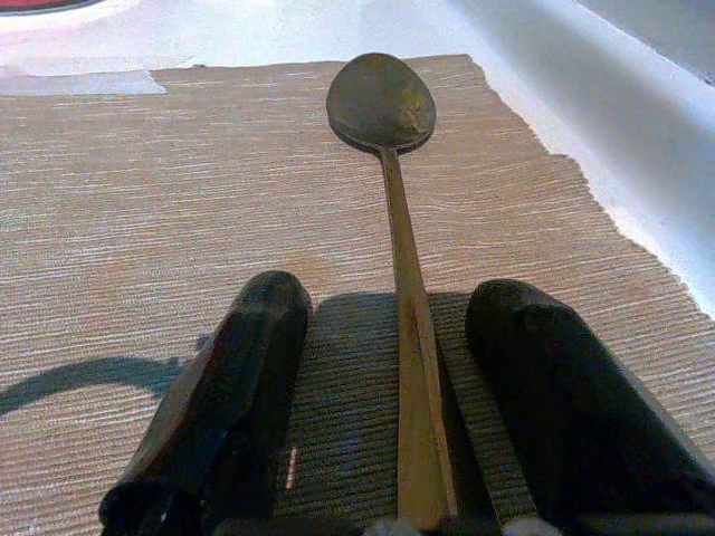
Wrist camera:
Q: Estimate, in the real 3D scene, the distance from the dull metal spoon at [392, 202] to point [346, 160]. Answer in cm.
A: 2.8 cm.
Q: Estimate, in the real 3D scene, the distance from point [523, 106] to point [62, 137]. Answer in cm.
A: 17.7 cm.
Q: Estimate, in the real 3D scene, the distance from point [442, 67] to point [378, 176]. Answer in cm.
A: 9.1 cm.
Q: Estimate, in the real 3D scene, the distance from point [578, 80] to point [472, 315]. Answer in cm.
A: 12.0 cm.
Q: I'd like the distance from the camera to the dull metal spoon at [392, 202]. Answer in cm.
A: 13.8 cm.
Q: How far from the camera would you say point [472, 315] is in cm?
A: 10.4 cm.
